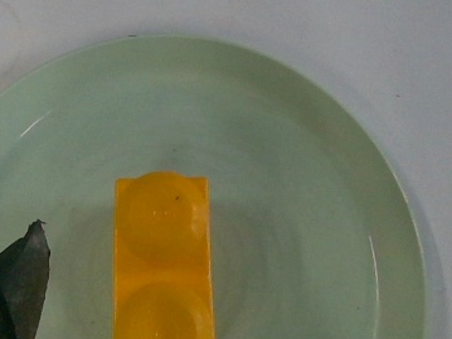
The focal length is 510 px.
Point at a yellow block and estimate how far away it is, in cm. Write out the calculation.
Position in the image: (161, 284)
Opposite edges: (113, 279), (212, 279)
Span in pixels = 212 - 113 = 99 px
Physical span ≈ 2.8 cm
Distance from the camera = focal length · physical span / span in pixels = 510 · 2.8 / 99 = 14.4 cm
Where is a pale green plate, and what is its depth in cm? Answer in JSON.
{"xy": [322, 156], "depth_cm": 20.0}
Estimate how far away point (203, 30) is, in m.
0.231
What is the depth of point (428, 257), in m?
0.199
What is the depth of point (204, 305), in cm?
14.0
